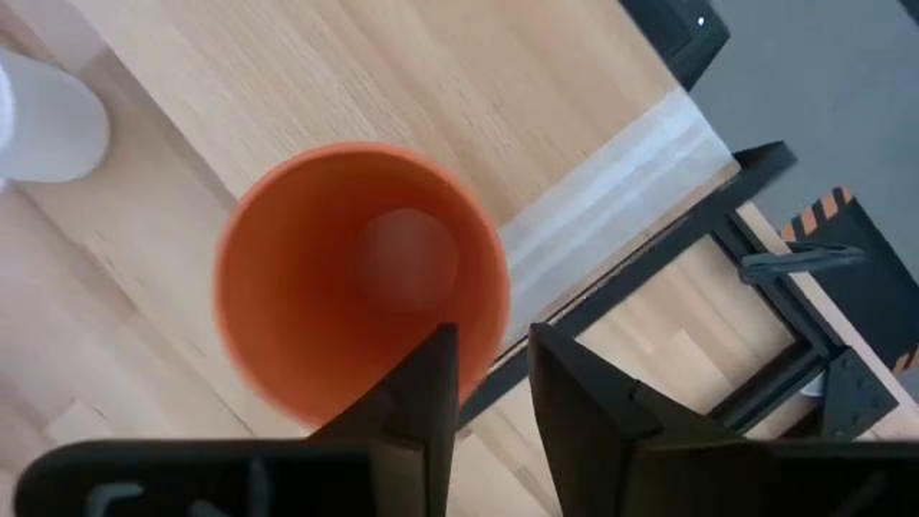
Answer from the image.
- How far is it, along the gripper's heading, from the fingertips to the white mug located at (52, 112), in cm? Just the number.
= 21.4
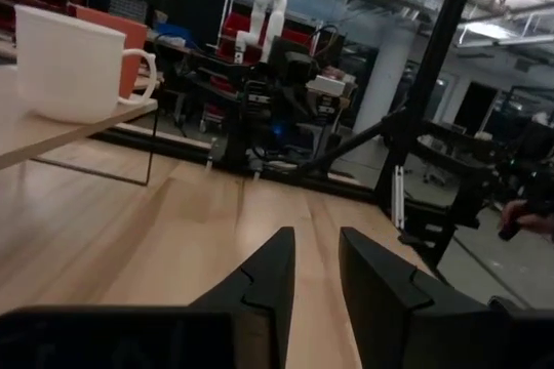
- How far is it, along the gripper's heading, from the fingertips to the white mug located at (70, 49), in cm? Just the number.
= 21.2
